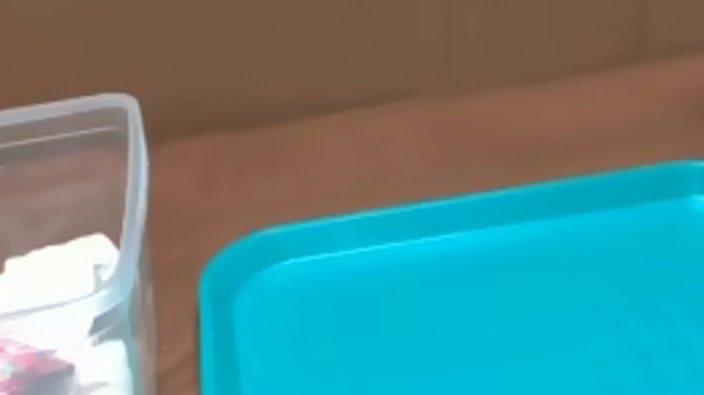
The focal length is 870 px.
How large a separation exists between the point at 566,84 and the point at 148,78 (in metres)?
0.30

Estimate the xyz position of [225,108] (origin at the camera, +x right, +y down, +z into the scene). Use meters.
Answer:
(-0.093, -0.065, 0.626)

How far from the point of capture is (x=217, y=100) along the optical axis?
62.3 cm

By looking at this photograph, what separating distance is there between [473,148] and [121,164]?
237mm

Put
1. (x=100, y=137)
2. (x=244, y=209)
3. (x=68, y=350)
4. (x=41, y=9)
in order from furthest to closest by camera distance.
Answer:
(x=41, y=9)
(x=244, y=209)
(x=100, y=137)
(x=68, y=350)

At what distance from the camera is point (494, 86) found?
65.3 centimetres

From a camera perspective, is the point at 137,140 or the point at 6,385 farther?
the point at 137,140

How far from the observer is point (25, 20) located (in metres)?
0.57

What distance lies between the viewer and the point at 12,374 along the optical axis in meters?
0.27

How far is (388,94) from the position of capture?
642mm

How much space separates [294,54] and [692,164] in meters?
0.27

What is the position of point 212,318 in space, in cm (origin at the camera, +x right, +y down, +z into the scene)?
(-6.5, 5.6, 39.3)

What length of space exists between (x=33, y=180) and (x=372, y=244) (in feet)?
0.59

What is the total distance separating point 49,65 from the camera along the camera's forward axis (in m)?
0.59

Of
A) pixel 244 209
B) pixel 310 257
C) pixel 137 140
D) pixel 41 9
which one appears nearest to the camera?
pixel 137 140

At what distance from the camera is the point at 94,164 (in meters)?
0.43

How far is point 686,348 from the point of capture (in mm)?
375

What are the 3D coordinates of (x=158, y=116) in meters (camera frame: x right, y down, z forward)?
(-0.141, -0.059, 0.621)

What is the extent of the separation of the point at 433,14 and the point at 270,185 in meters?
0.18

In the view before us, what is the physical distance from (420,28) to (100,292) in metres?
0.40

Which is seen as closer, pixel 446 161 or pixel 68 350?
pixel 68 350

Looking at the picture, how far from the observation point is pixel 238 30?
1.964 ft

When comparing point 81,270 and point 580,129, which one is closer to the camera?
point 81,270
